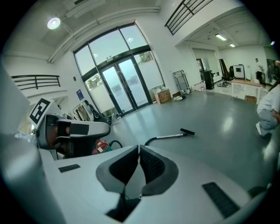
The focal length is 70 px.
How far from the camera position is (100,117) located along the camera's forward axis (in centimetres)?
263.7

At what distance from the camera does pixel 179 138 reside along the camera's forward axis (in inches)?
38.00

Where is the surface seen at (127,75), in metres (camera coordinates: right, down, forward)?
(-0.520, -1.682, 2.678)

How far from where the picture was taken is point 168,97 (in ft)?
9.030

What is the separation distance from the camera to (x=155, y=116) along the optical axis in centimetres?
197.2

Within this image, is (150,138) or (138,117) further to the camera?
(138,117)

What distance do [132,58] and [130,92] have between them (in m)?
1.565

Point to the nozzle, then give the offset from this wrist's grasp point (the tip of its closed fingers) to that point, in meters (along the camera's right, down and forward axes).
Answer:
(187, 131), offset (0.811, 0.266, 0.847)

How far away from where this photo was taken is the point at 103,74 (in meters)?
2.523

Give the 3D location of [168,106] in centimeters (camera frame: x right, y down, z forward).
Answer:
(103.2, -21.2, 221.3)

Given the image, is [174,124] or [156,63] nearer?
[174,124]

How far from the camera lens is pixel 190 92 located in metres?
2.626

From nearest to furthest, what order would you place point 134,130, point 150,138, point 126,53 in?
point 150,138
point 134,130
point 126,53

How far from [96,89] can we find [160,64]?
3.109 meters

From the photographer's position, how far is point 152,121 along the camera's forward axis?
1.790 meters

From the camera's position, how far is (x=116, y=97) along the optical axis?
293.2 cm

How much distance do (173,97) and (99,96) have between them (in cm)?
343.2

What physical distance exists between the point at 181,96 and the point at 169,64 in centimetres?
159.4
